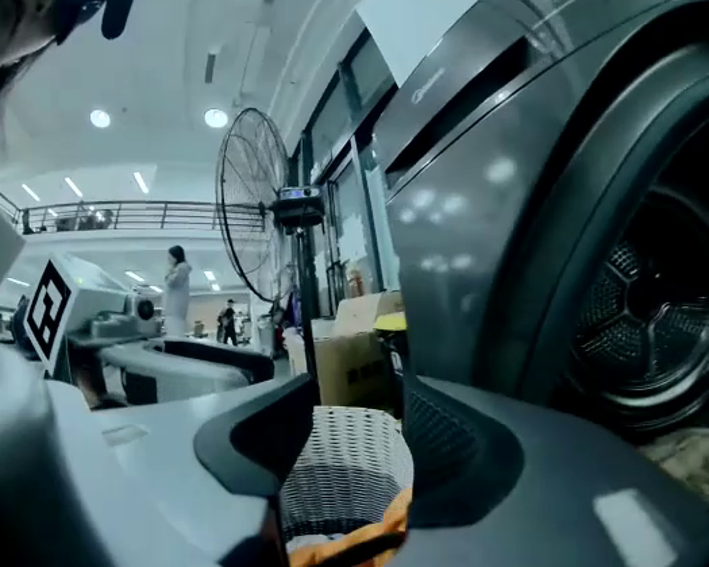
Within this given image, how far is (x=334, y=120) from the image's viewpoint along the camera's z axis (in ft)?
8.87

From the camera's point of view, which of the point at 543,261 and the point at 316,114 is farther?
the point at 316,114

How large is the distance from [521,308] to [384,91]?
2.28 meters

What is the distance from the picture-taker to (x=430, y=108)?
0.474ft

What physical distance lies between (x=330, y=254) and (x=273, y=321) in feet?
5.17

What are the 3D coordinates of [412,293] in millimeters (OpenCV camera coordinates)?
(56, 10, 191)

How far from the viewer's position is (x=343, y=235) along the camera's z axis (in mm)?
2378

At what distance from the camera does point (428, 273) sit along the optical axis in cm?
17.0

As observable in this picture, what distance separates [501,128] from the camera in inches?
3.76

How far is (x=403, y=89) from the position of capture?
0.569 feet

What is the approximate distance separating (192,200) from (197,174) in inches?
29.78

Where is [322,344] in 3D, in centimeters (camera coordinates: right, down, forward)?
(-15.2, 28.7, 92.7)

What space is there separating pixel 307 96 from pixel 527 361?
4.48m

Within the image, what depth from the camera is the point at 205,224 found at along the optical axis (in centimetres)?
425.0

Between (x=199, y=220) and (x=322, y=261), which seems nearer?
(x=322, y=261)

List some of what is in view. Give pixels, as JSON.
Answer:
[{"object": "big pedestal fan", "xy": [254, 195]}, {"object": "railed mezzanine", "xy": [133, 215]}]

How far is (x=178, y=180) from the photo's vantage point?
3.86m

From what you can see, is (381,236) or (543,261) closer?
(543,261)
